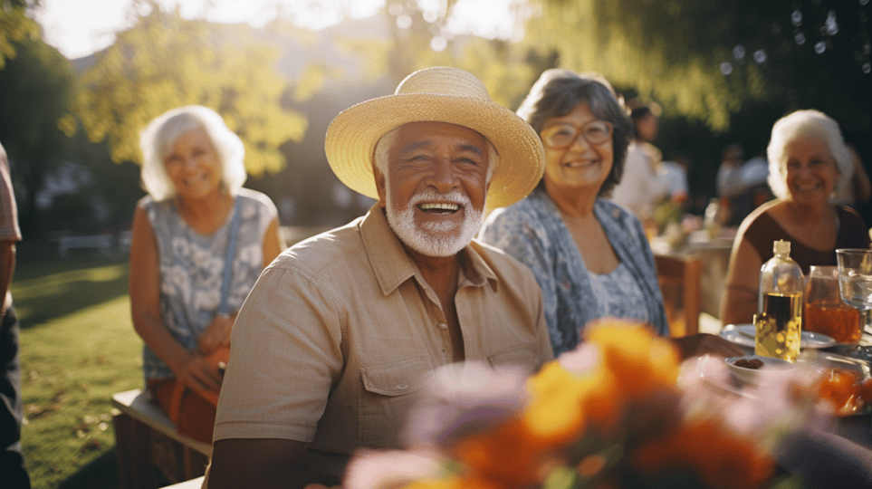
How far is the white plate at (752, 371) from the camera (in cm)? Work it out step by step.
Endpoints: (730, 372), (792, 364)
True span: about 18.2 cm
Apparent span = sqrt((792 - 730)^2 + (372 - 364)^2) = 63 px
Focal length: about 520 px
Distance from the camera = focal length * true span / apparent span = 520 * 18.2 / 63 = 150.2 cm
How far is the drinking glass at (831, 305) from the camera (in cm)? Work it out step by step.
Endpoints: (836, 266), (836, 341)
True span: about 30.0 cm
Apparent span = 341 - 266 = 75 px
Distance from the camera = focal length * true span / apparent span = 520 * 30.0 / 75 = 208.0 cm
